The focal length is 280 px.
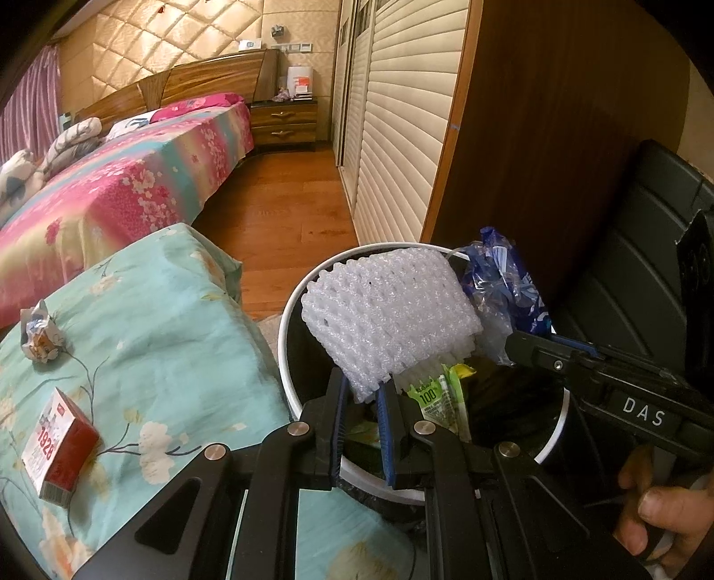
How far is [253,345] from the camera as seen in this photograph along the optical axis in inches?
7.64

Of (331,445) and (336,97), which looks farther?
(336,97)

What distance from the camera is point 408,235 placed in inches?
24.29

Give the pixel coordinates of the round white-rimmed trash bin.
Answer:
(286,357)

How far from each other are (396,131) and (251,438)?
2.359 feet

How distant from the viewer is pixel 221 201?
1.281 m

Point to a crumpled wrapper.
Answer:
(40,339)

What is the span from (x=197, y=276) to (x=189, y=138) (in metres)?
0.951

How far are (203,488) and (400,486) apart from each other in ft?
0.166

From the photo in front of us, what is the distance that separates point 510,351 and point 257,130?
207.3 centimetres

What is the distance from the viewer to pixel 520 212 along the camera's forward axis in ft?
0.998

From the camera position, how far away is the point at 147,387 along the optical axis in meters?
0.156

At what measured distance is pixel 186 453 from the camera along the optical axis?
134 millimetres

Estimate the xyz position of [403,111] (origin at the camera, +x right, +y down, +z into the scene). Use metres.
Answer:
(0.101, -0.464, 0.550)

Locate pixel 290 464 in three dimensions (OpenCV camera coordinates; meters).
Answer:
(-0.017, 0.039, 0.062)

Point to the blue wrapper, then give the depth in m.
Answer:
(504,281), 0.172 m

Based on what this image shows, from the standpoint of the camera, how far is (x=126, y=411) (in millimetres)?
140

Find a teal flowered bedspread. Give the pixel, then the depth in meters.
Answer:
(147,339), 0.181 meters

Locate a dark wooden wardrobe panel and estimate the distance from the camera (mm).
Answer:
[536, 134], 224 mm

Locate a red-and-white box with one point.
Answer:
(58,446)

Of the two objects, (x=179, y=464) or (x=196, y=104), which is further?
(x=196, y=104)

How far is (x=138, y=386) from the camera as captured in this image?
155 mm

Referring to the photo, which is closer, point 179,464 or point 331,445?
point 331,445
